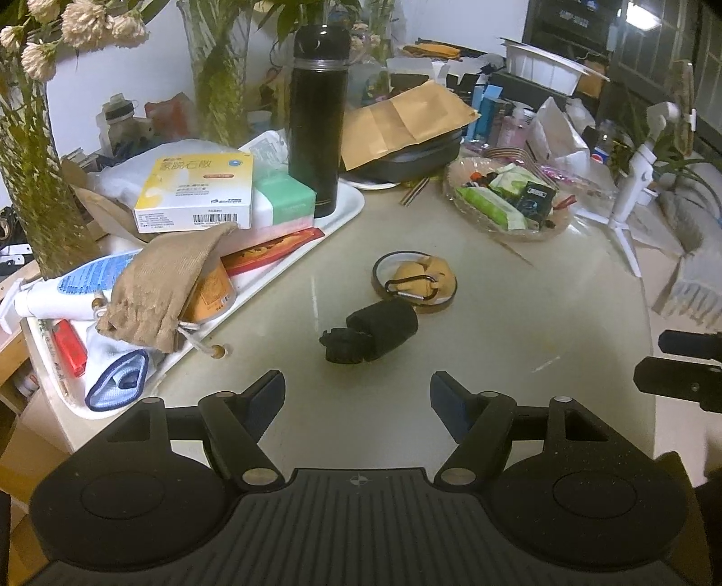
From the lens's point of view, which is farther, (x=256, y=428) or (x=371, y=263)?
(x=371, y=263)

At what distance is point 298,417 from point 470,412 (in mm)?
172

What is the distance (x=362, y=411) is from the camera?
0.824 ft

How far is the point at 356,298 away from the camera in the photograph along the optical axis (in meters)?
0.334

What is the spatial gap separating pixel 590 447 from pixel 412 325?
0.714 feet

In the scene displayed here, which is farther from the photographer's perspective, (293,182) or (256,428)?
(293,182)

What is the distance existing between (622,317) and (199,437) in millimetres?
486

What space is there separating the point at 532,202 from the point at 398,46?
0.636 meters

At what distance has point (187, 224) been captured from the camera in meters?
0.268

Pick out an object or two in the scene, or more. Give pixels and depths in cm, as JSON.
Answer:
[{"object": "carabiner", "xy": [419, 277], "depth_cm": 27.9}, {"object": "tan drawstring bag", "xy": [162, 288], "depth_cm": 22.1}, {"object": "black flask", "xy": [318, 117], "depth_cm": 33.1}, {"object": "white tray", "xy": [347, 212], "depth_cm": 41.7}]

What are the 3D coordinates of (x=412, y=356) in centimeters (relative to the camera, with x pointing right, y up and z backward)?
(4.8, -5.0, -29.2)

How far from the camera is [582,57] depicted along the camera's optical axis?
85.0 centimetres

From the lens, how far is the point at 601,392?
0.270 metres

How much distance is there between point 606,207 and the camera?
53.4 centimetres

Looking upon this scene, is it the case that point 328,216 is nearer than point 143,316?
No

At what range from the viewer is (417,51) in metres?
0.699

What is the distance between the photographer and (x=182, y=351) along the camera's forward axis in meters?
0.242

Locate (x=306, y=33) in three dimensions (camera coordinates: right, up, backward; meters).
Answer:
(-0.053, 0.275, -0.261)
